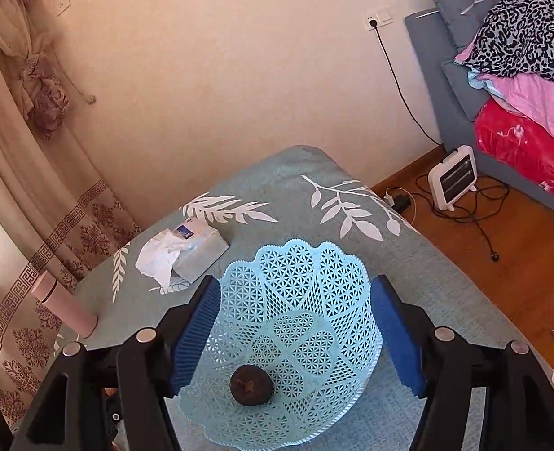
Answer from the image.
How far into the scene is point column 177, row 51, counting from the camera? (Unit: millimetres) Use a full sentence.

The camera is separated from point column 177, row 51 by 957 mm.

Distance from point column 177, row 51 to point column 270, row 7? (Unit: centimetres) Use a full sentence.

The distance from point column 270, row 7 to point column 177, row 51 is 45 cm.

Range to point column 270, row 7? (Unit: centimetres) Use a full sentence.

Point column 270, row 7 appears at a camera distance of 94 cm.

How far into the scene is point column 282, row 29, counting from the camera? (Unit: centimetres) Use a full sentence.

In camera coordinates, point column 282, row 29 has a depth of 100 cm.

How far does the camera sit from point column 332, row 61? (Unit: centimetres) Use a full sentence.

Relative to the camera, point column 332, row 61 sits at a depth of 111 cm.

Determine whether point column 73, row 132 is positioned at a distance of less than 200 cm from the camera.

yes

